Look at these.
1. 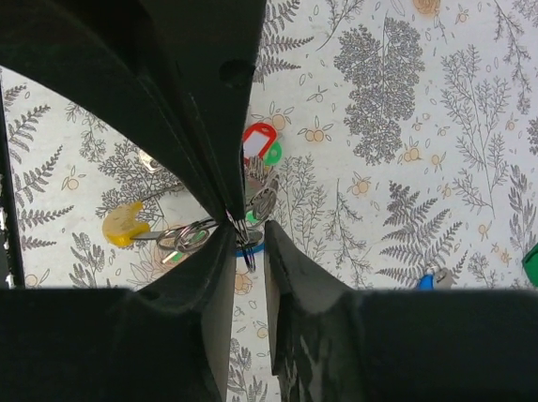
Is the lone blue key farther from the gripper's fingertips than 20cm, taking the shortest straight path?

Yep.

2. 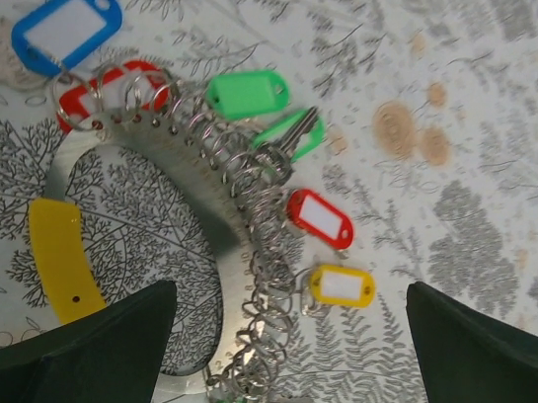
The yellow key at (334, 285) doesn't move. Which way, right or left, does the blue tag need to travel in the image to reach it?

Right.

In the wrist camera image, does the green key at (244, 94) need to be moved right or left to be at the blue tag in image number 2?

Left.

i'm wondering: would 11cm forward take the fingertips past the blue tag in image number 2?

Yep.

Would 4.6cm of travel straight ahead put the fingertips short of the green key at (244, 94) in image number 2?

Yep.

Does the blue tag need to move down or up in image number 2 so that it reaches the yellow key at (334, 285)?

Down.

